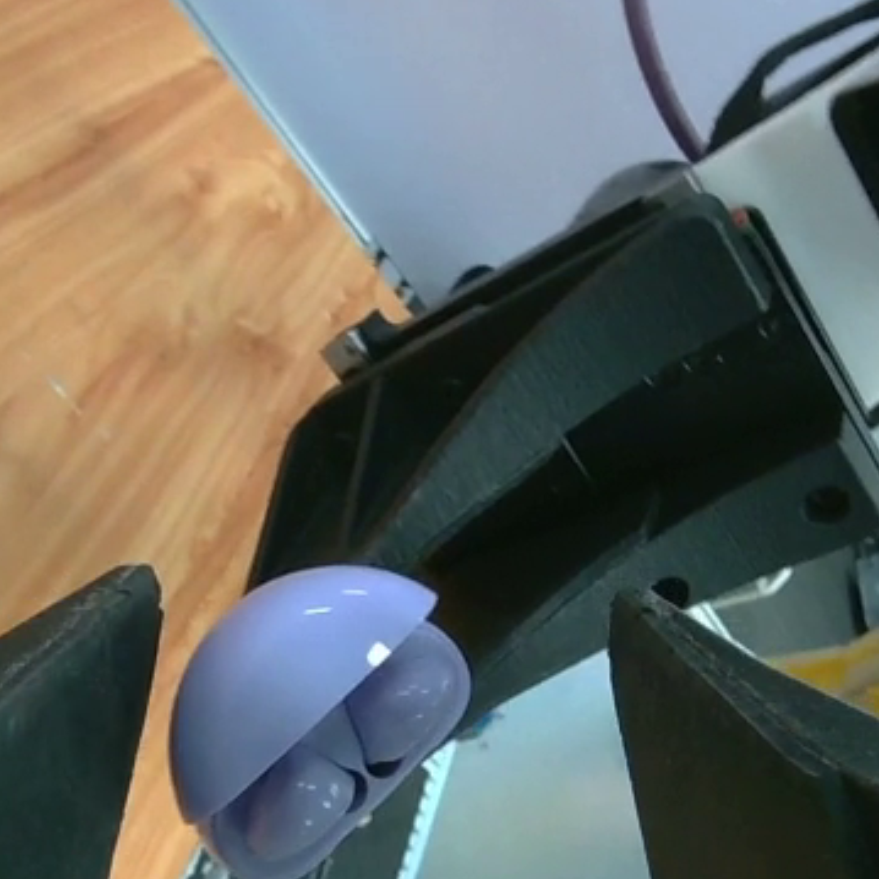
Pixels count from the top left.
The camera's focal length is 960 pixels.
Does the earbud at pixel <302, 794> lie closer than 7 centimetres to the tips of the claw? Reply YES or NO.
YES
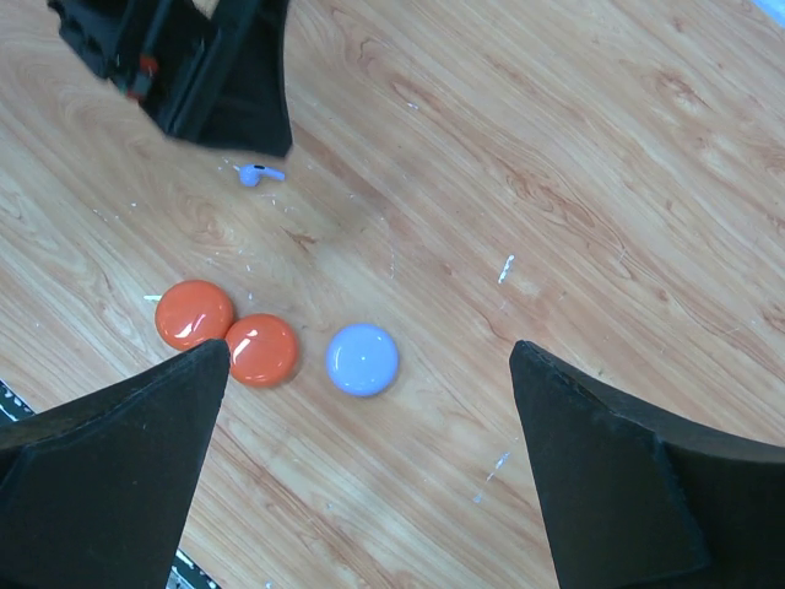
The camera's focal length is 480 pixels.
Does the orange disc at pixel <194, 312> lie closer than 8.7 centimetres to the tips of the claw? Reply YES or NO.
NO
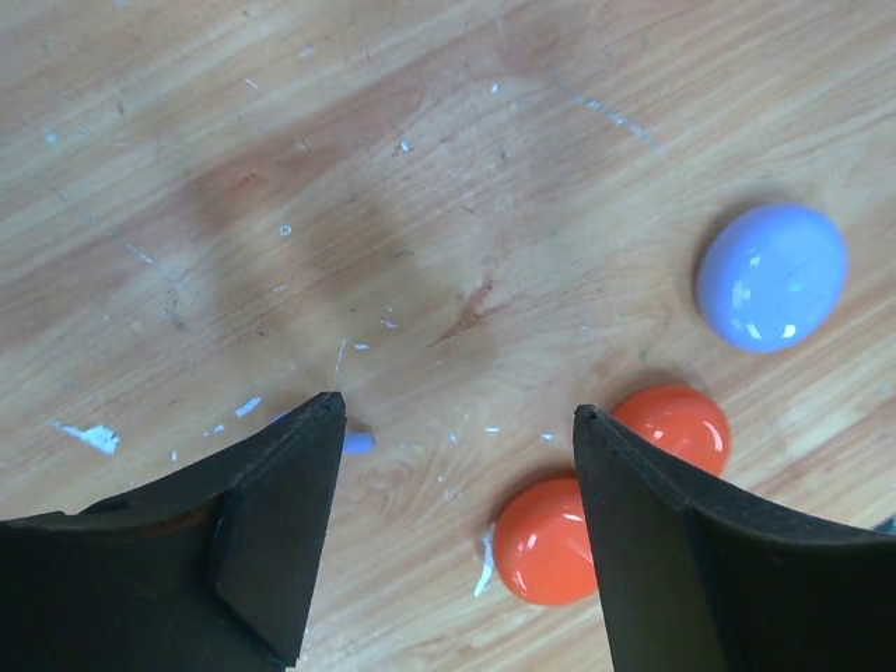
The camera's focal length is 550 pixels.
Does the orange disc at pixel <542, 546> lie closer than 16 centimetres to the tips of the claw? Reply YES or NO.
YES
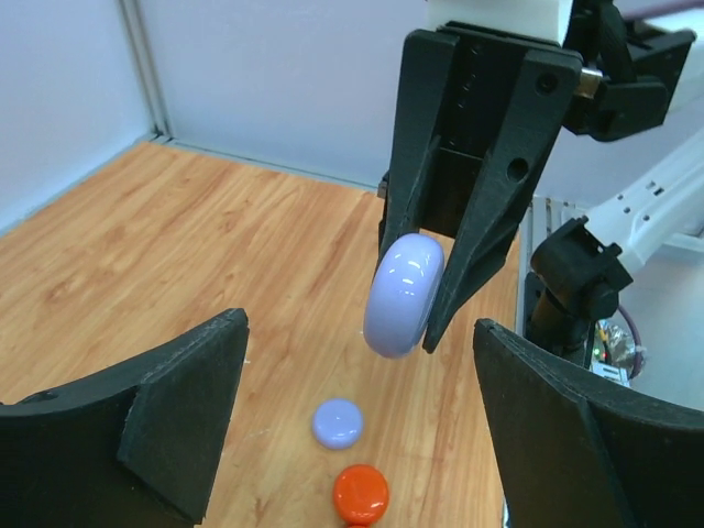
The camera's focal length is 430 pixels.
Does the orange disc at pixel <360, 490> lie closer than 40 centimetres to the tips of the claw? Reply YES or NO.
YES
